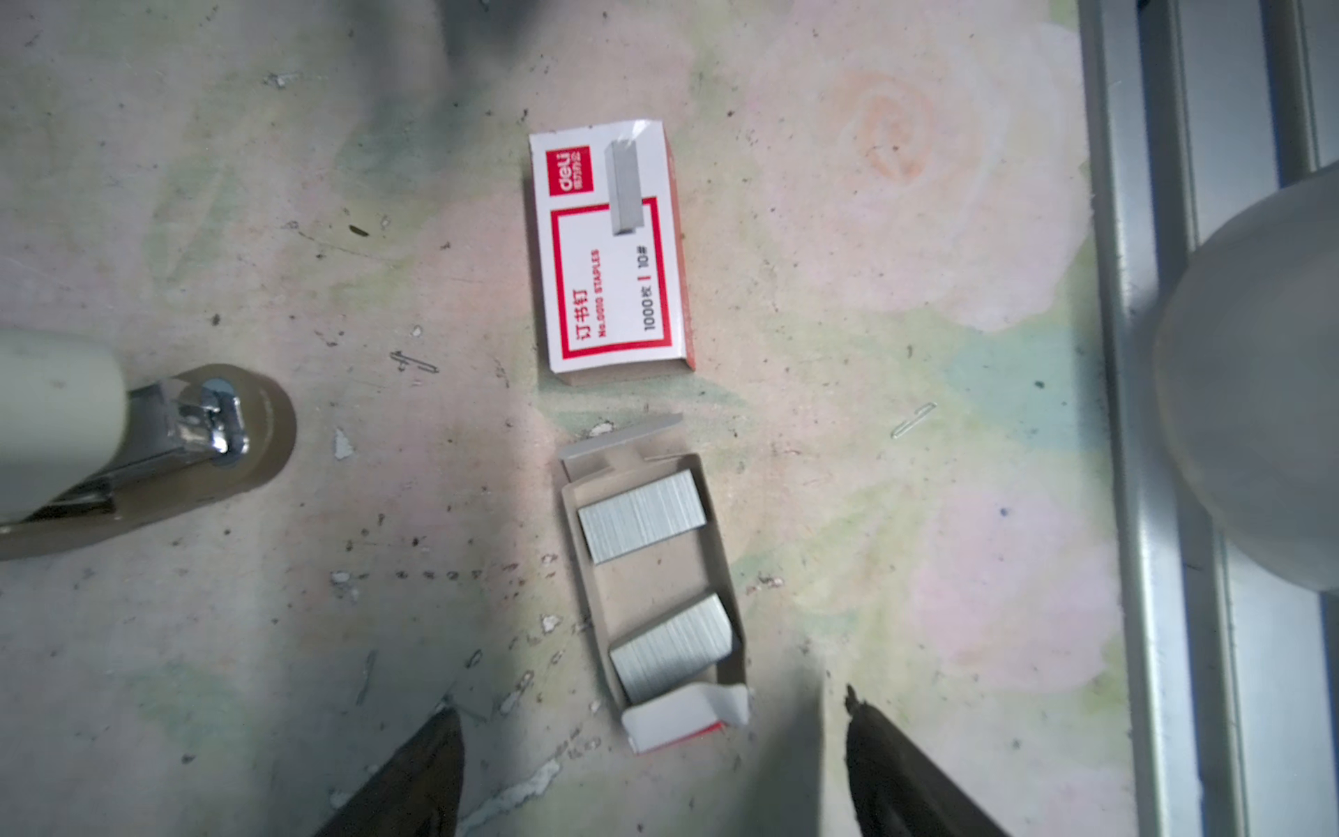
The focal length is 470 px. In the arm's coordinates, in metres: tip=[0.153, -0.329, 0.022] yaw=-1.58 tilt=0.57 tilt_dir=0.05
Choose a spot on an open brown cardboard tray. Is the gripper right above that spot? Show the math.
Open brown cardboard tray: pixel (651, 573)
Spot straight below the gripper: (648, 725)
Error right in the picture ≈ 0.001 m
Error up in the picture ≈ 0.026 m
Picture right, in the arm's axes = (cos(yaw), sin(yaw)) = (cos(-1.58), sin(-1.58)) = (-0.009, -1.000)
Picture up, in the arm's axes = (-sin(yaw), cos(yaw)) = (1.000, -0.009)
Move = error right × picture right + error up × picture up = 0.001 × (-0.009, -1.000) + 0.026 × (1.000, -0.009) = (0.026, -0.001) m
Target = tip + move = (0.153, -0.329) + (0.026, -0.001) = (0.179, -0.330) m
Length of the move = √(0.026² + (-0.001)²) = 0.026 m
Lined up (within 0.02 m)? 0.026 ≥ 0.02, so no
